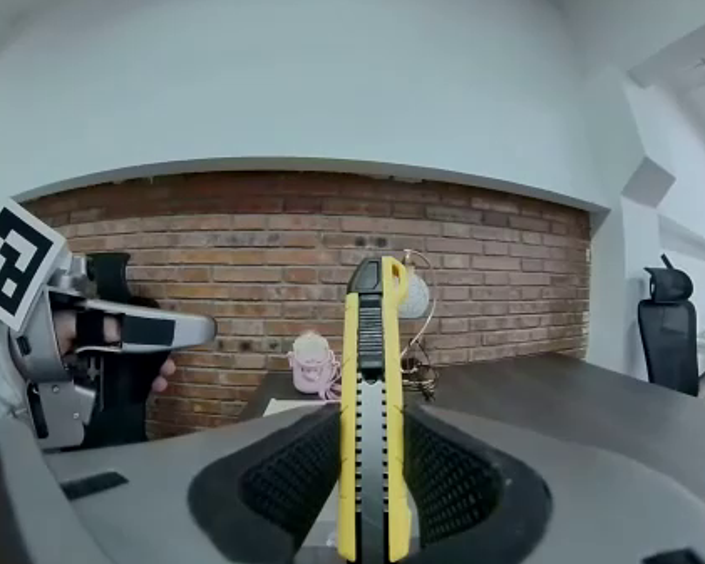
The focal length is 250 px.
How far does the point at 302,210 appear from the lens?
817mm

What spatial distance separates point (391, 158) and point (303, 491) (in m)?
0.779

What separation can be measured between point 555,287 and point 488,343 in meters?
0.420

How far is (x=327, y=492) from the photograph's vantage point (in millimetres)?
88

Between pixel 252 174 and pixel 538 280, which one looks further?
pixel 538 280

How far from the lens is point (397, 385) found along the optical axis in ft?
0.350

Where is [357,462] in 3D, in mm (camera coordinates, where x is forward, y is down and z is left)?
(97, 79, -1)

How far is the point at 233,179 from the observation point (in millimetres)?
796

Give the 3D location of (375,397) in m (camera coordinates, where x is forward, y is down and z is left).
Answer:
(0.106, 0.051, -0.010)

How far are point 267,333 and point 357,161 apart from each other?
61.0cm

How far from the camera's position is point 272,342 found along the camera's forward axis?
2.660 ft

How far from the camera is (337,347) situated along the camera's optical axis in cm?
82.8

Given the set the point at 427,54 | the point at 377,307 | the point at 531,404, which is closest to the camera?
the point at 377,307

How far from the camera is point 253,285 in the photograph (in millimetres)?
807

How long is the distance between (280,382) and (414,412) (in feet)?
2.361

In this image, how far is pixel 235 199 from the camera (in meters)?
0.798

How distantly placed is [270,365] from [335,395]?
28.1cm

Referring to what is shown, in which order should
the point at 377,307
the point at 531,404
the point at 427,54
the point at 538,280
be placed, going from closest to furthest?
the point at 377,307
the point at 531,404
the point at 427,54
the point at 538,280

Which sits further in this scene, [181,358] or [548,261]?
[548,261]

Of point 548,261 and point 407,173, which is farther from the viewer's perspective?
point 548,261

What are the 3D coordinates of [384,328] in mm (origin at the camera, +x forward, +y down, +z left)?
(119, 23, -15)

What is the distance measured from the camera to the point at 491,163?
2.399 ft

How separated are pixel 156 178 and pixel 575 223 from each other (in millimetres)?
1757
